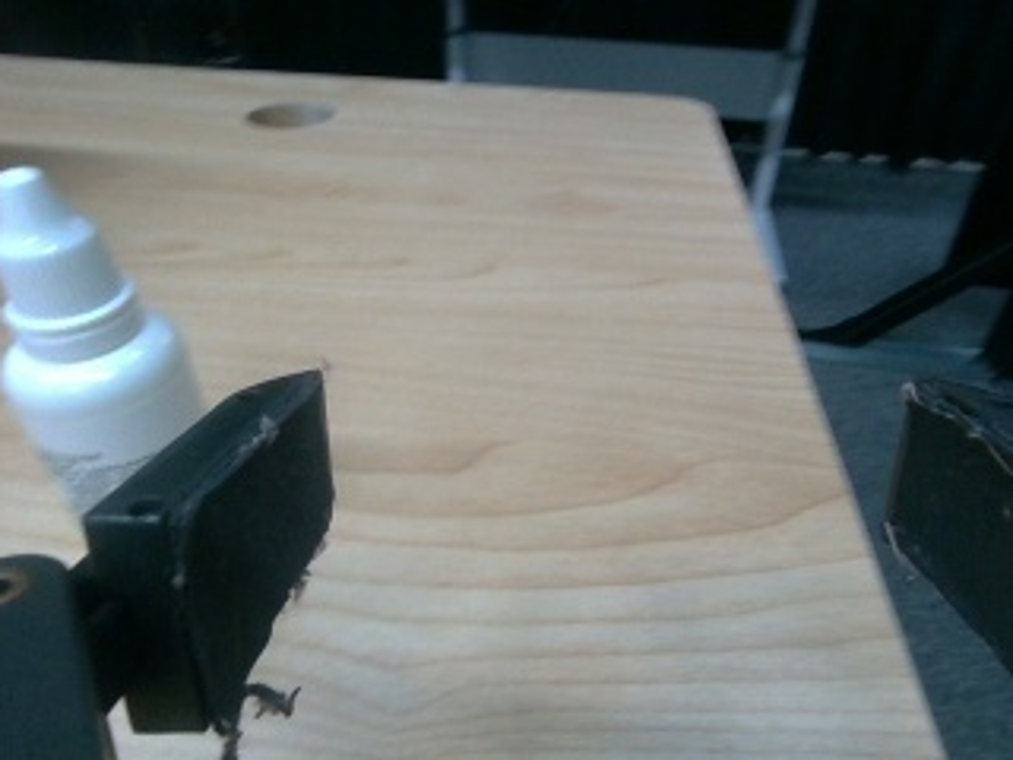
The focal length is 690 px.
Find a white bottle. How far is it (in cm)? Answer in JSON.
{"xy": [99, 391], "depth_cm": 12.3}
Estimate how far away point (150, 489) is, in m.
0.06
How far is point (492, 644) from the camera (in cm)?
13.9
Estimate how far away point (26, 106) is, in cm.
39.2
